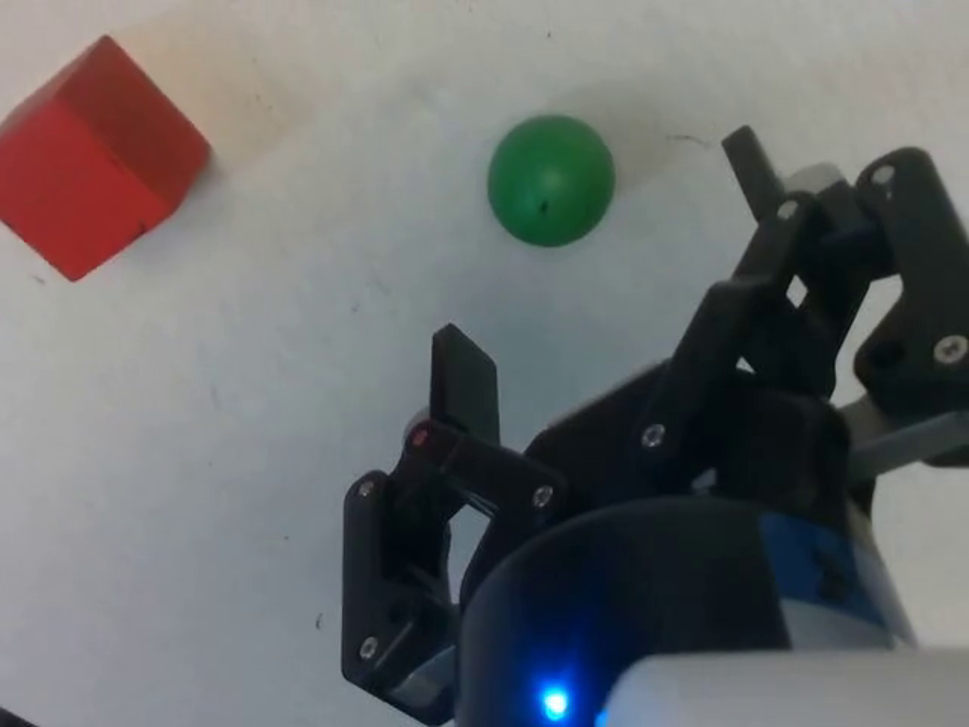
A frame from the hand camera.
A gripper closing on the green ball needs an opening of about 1.7 in.
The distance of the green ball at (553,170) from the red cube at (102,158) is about 5.5 in.
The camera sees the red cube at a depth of 11.1 in.
